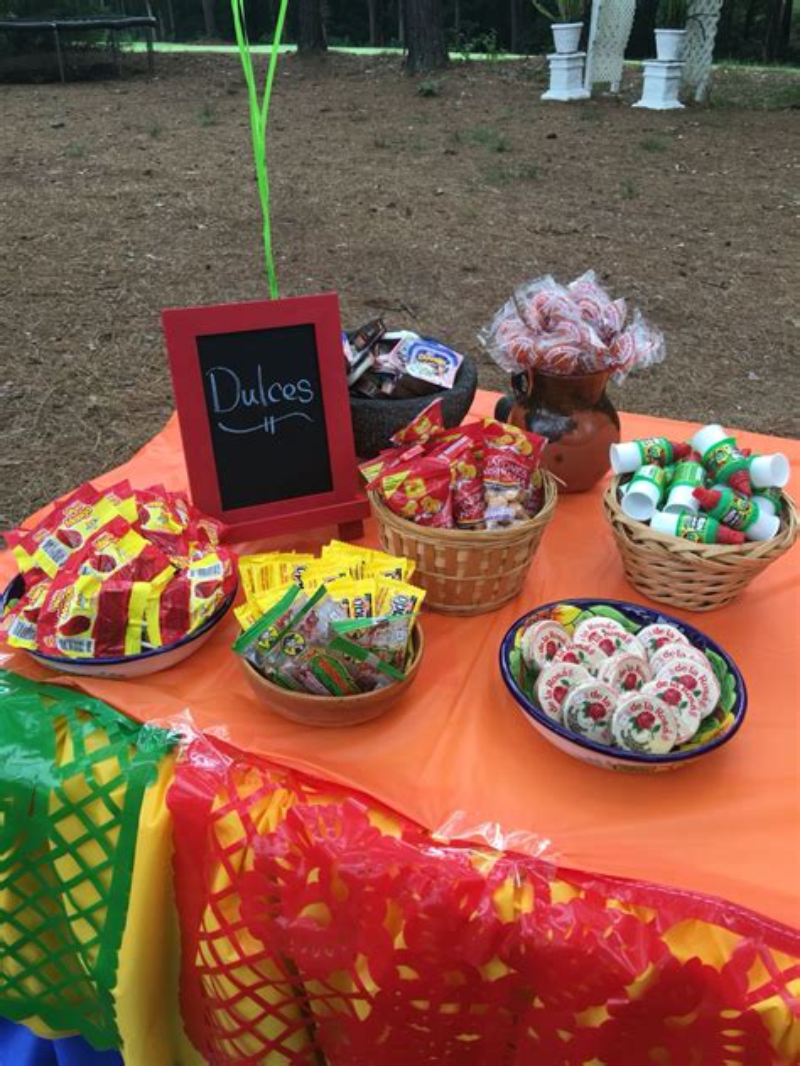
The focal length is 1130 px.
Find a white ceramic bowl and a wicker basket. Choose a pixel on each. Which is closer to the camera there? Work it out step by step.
White ceramic bowl: pixel (605, 749), depth ≈ 97.7 cm
Wicker basket: pixel (466, 557), depth ≈ 113.8 cm
Compare the depths: 97.7 < 113.8
Answer: white ceramic bowl
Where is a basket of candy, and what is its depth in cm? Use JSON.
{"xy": [463, 508], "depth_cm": 116.6}
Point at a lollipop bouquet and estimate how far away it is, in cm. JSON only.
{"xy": [567, 370], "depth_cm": 131.7}
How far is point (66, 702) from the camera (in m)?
1.105
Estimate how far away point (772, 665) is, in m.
1.155
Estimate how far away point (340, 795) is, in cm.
102.3
